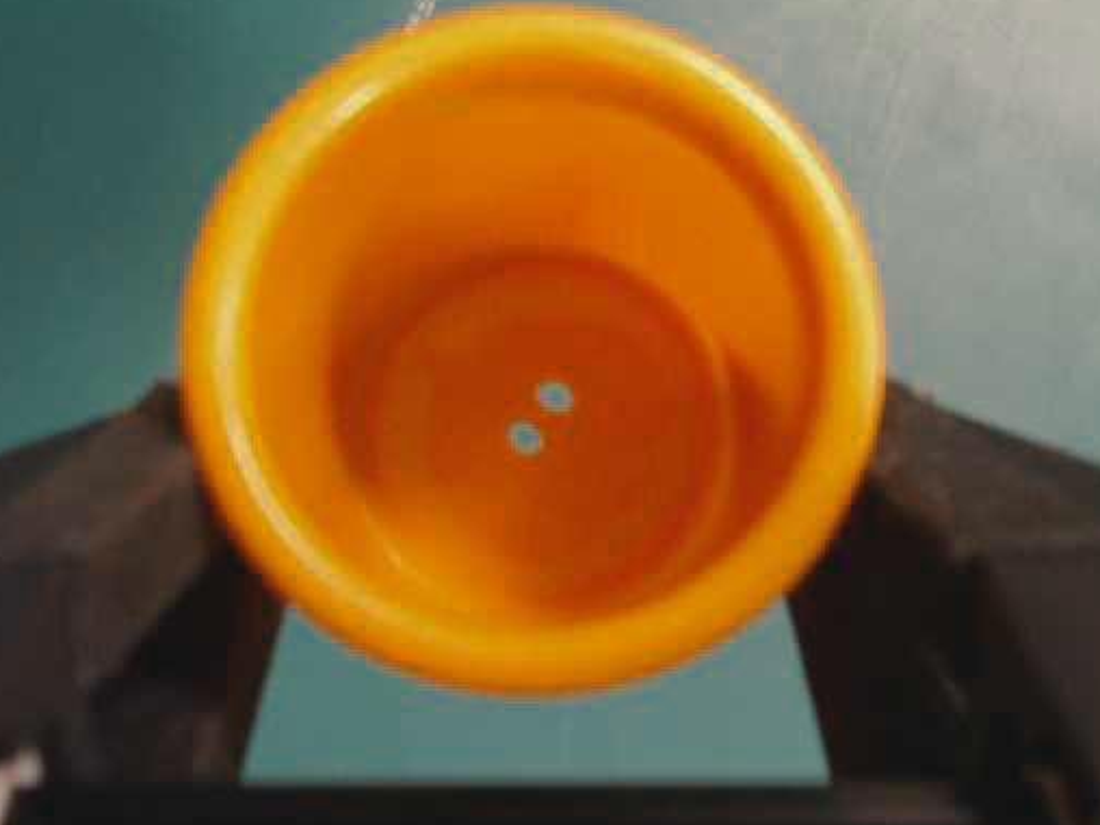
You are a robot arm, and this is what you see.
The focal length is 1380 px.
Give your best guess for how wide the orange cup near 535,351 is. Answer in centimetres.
6

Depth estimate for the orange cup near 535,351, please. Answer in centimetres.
16

